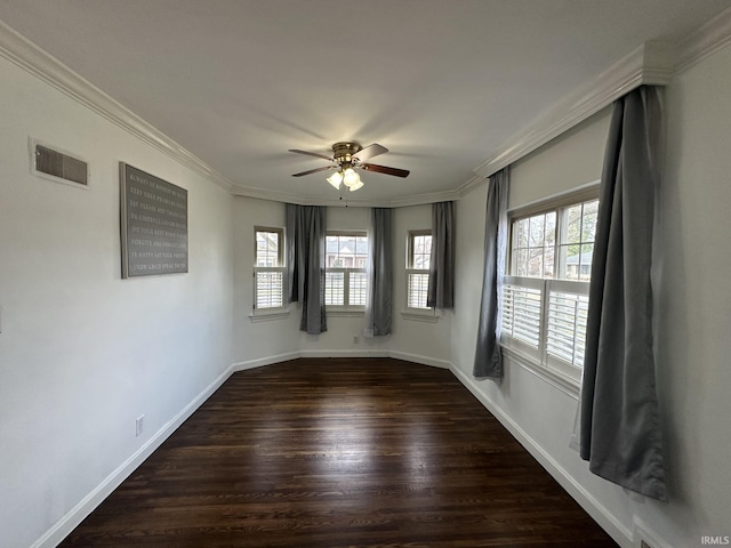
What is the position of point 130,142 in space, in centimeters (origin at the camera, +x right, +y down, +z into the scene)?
(-167, -94, 215)

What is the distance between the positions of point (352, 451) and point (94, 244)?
2.34m

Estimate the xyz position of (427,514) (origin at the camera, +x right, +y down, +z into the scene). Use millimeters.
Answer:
(385, 1489, 1870)

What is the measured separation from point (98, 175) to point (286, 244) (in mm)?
2666

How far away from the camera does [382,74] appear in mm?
1598

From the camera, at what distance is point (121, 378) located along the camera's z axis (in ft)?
6.84

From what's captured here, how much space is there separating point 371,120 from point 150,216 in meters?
1.83

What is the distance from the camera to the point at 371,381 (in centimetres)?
395

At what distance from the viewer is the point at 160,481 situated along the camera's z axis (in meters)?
2.12

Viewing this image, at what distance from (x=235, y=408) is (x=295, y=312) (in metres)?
1.80

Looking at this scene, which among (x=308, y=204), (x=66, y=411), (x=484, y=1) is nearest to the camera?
(x=484, y=1)

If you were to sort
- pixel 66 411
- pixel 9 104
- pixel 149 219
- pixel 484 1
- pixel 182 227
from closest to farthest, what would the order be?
pixel 484 1
pixel 9 104
pixel 66 411
pixel 149 219
pixel 182 227

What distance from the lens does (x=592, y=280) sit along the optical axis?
1673mm

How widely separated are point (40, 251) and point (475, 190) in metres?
3.76

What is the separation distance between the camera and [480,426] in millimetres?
2893

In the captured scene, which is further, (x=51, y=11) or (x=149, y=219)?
(x=149, y=219)

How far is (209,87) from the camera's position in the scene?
173 cm

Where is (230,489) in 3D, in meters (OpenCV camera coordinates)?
(-0.92, 1.46, 2.04)

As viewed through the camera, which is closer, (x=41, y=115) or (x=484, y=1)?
(x=484, y=1)

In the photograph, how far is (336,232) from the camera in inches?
192

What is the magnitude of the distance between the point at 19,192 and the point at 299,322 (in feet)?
11.9

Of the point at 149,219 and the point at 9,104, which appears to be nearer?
the point at 9,104

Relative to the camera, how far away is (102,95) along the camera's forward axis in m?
1.81
